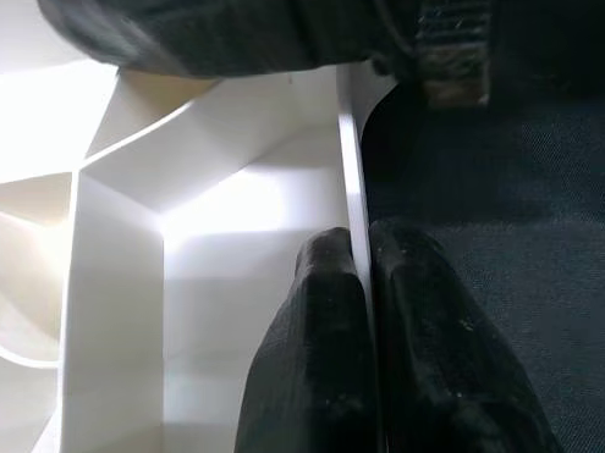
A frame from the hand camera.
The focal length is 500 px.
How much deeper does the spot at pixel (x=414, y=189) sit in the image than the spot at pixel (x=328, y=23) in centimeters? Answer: 8.1 cm
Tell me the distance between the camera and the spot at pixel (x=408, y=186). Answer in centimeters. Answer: 14.8 cm
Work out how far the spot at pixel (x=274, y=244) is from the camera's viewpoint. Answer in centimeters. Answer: 14.5 cm
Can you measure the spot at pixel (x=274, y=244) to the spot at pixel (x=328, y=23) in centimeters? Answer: 8.6 cm
